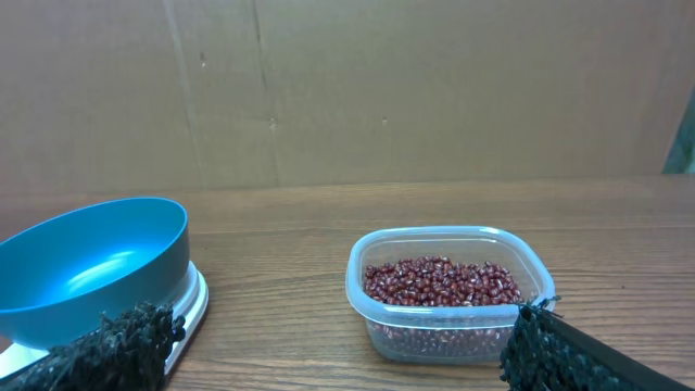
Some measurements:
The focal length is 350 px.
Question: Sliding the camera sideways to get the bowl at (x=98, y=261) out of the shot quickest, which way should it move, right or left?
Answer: right

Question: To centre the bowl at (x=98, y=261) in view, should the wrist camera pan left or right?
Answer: left

